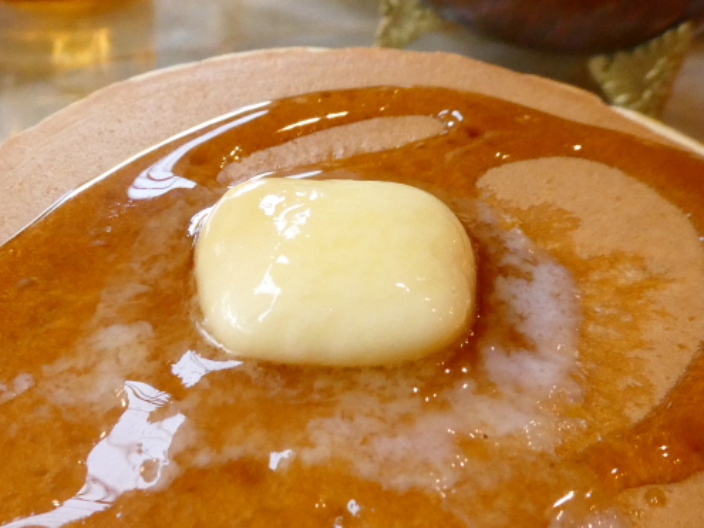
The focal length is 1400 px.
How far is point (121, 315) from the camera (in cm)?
18.6
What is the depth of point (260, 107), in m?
0.220
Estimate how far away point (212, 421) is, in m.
0.172
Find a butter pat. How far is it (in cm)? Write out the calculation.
Position in the image: (333, 272)
Endpoints: (194, 266), (474, 279)
Apparent size = sqrt((474 - 194)^2 + (279 - 266)^2) = 280 px
Real size: about 3.6 cm
Depth = focal length * real size / apparent size = 1400 * 3.6 / 280 = 18.0 cm
